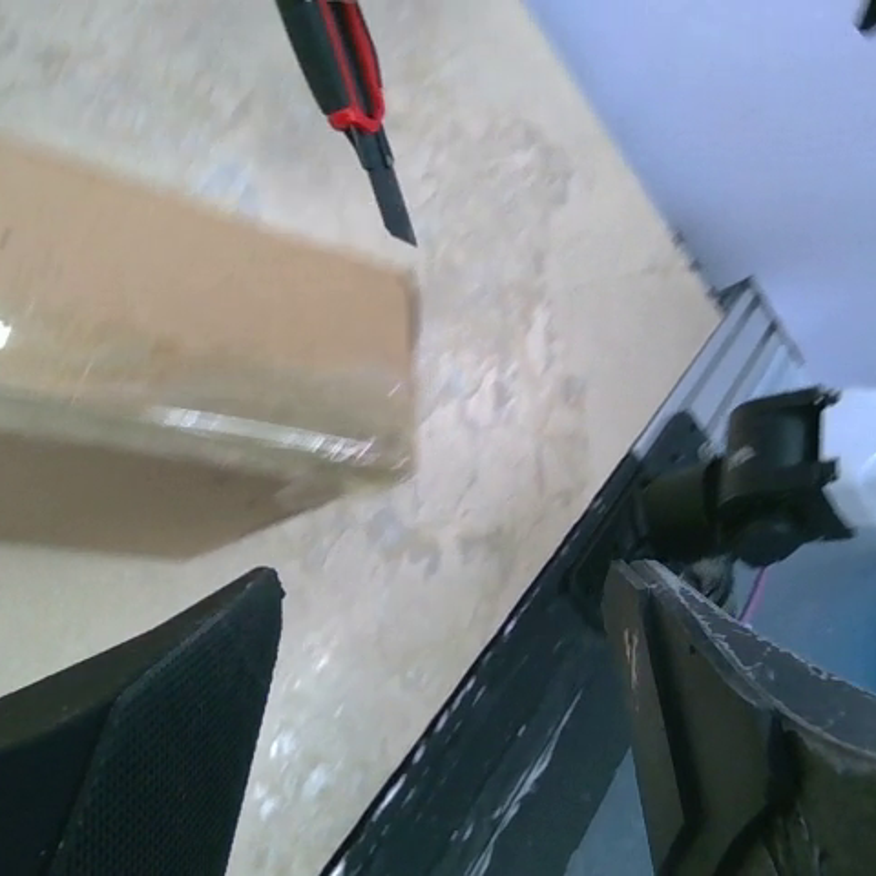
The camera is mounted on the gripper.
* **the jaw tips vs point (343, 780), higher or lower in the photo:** higher
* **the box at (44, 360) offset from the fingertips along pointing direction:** 1.5 in
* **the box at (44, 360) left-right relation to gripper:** left
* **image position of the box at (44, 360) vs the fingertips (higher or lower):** higher
